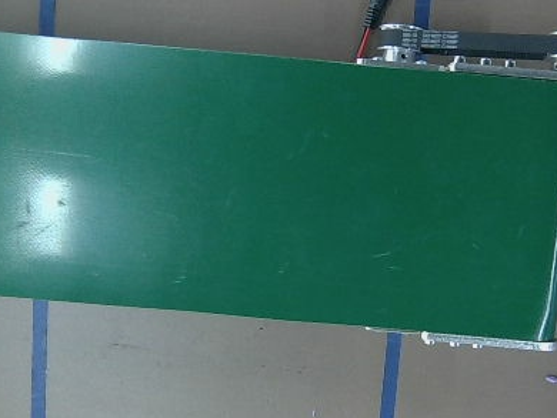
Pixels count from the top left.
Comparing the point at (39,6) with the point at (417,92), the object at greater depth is the point at (39,6).
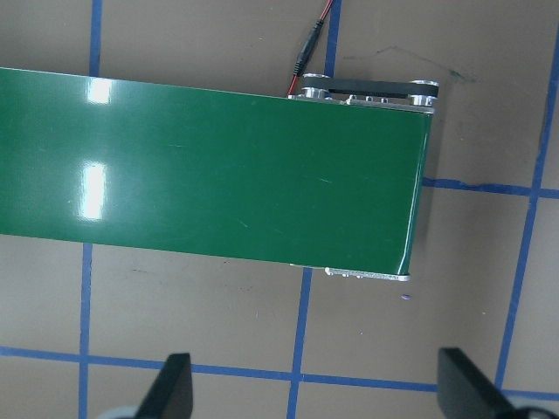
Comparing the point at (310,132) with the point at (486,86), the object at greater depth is the point at (486,86).
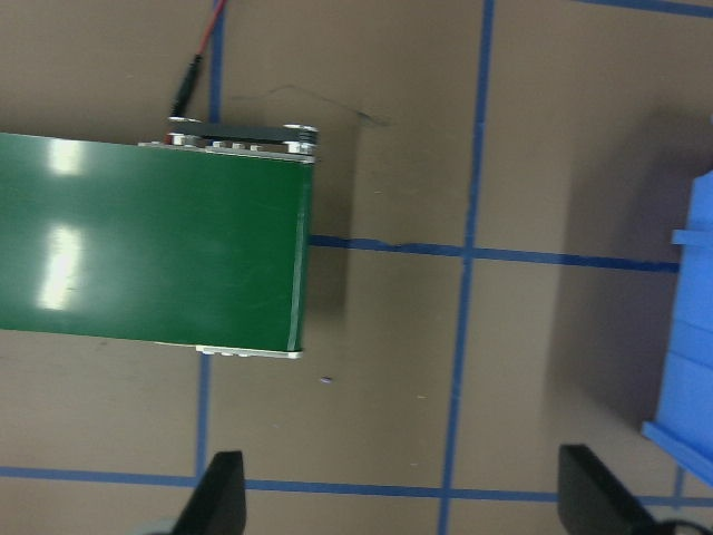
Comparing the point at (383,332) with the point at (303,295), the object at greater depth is the point at (383,332).
